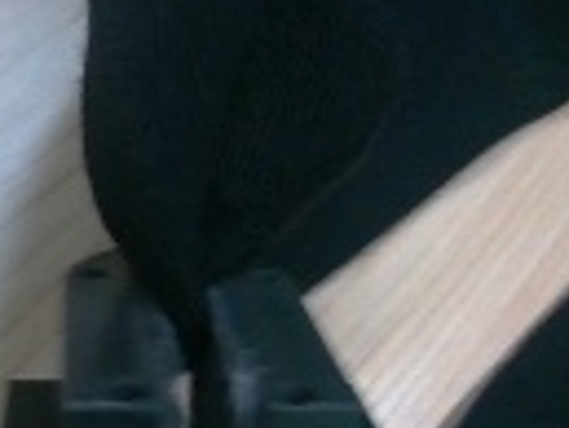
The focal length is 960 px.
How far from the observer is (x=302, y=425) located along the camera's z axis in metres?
0.079

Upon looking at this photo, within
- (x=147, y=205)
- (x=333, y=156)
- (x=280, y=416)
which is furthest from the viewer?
(x=333, y=156)

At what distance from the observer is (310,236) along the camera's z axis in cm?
15.2

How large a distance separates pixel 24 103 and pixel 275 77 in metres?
0.045

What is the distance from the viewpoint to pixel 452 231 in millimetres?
167

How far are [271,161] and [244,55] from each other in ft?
0.043

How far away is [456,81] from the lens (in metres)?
0.181

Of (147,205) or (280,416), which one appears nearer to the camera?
(280,416)

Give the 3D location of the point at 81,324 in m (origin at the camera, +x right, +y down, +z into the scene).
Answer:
(-0.020, 0.011, 0.093)

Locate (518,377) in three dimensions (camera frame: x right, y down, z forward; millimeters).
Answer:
(35, 26, 157)

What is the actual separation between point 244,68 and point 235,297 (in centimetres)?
3.2

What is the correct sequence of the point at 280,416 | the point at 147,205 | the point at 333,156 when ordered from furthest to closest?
the point at 333,156
the point at 147,205
the point at 280,416

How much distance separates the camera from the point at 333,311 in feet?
0.491

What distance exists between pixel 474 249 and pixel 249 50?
65 millimetres

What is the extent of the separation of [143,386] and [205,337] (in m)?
0.014

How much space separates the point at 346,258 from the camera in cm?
15.5

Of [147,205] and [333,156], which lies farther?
[333,156]

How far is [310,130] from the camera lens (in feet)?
0.404

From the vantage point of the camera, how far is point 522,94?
0.188m

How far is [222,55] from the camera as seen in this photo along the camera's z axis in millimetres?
116

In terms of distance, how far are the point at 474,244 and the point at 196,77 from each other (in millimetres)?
71

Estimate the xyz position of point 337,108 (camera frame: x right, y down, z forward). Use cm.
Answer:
(0.6, -1.3, 12.7)
